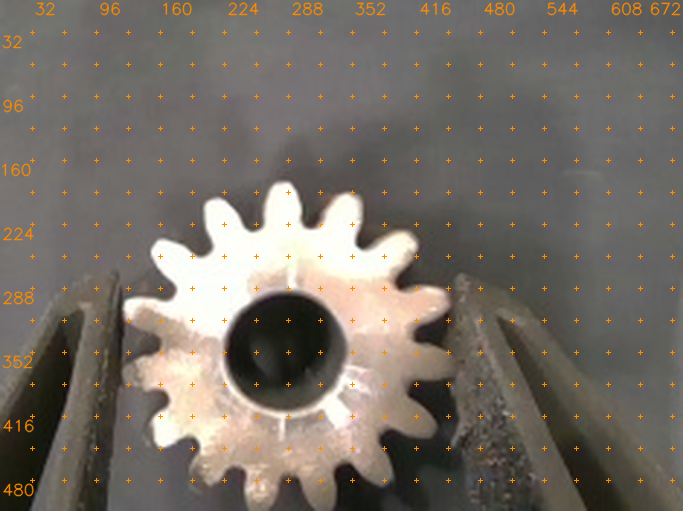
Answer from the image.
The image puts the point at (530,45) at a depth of 15 centimetres.
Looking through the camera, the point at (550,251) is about 15 centimetres away.
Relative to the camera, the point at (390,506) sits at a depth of 15 centimetres.
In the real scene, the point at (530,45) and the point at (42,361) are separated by 9 centimetres, point to point.
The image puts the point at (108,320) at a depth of 11 centimetres.
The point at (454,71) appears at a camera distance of 15 centimetres.
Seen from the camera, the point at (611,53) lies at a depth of 15 centimetres.
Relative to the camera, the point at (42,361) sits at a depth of 10 centimetres.
